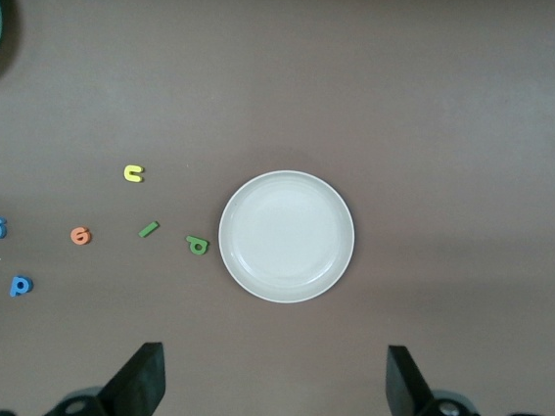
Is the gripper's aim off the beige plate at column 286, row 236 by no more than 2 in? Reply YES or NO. YES
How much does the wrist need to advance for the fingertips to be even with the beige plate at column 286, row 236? 0.414 m
